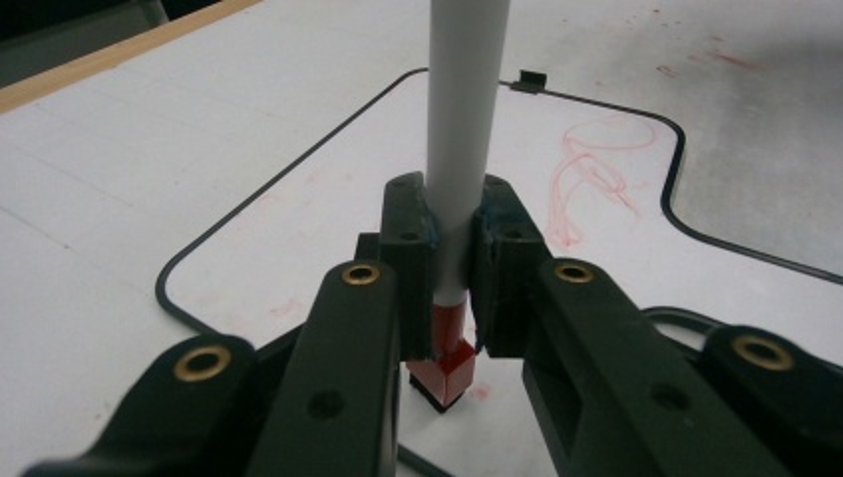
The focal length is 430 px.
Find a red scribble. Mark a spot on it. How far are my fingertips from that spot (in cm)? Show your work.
Where the fingertips would meet: pixel (440, 220), depth ≈ 10.8 cm
Red scribble: pixel (587, 169), depth ≈ 19.6 cm
Forward = object depth − fingertip depth = 19.6 − 10.8 = 8.8 cm
Right of the fingertips ≈ 7.1 cm
Down from the fingertips ≈ -2.7 cm
Straight-line distance = √(forward² + right² + down²) = √(8.8² + 7.1² + (-2.7)²) = 11.6 cm
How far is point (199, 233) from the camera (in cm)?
18.4
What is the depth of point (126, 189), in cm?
20.8
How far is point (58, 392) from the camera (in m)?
0.137
